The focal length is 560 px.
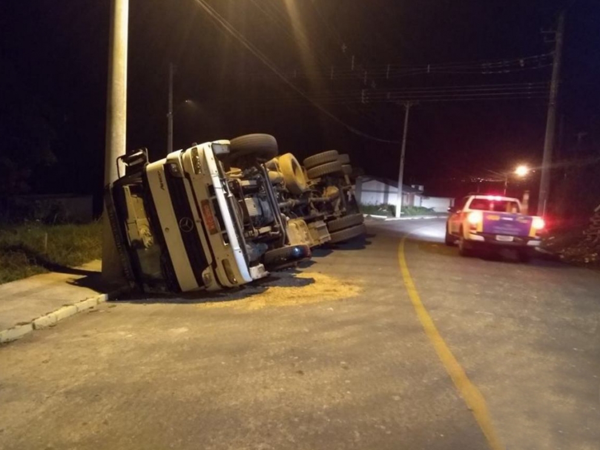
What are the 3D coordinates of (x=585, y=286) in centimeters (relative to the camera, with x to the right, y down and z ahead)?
(609, 132, 1195)

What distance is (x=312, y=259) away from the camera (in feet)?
48.1

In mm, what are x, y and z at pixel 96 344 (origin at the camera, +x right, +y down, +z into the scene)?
(-2360, 1384, 6512)

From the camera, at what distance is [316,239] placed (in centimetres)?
1439

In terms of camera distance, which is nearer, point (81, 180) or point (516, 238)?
point (516, 238)

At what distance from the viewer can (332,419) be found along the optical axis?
14.9 feet

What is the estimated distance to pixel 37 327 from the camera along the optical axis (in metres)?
7.09

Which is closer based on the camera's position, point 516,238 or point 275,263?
point 275,263

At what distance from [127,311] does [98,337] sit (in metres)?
1.44

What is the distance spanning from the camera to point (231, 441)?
4.11m

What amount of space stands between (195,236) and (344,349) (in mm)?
3396

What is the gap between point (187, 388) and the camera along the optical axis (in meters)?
5.14

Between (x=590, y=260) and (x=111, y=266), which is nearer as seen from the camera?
(x=111, y=266)

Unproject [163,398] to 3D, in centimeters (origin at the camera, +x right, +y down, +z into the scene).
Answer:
(-119, 152, 489)

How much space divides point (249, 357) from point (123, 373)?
1314 mm

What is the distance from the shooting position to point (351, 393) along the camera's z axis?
5085 millimetres

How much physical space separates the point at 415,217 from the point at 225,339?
49.3m

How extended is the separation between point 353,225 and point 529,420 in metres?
11.5

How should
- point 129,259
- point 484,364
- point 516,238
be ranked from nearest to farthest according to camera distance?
point 484,364, point 129,259, point 516,238

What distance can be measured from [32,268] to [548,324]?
888 cm

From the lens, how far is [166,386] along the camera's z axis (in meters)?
5.18

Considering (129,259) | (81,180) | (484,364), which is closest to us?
(484,364)

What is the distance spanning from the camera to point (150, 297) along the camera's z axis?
9.27 meters
